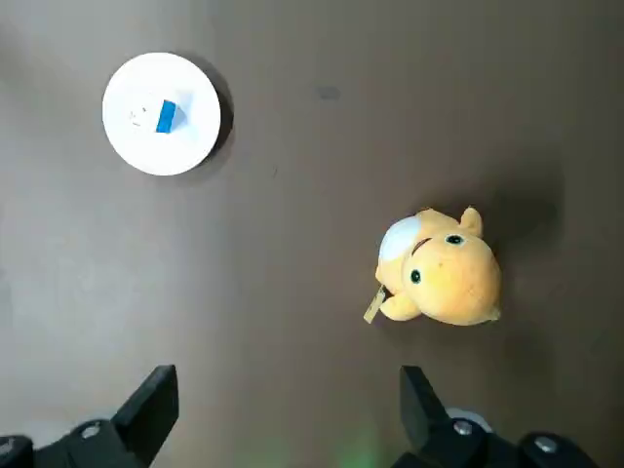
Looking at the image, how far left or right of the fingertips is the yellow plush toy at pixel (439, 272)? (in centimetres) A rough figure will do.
15 centimetres right
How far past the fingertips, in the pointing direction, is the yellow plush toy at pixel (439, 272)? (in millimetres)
261 millimetres
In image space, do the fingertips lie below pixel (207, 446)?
no
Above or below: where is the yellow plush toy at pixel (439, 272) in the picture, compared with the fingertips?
above
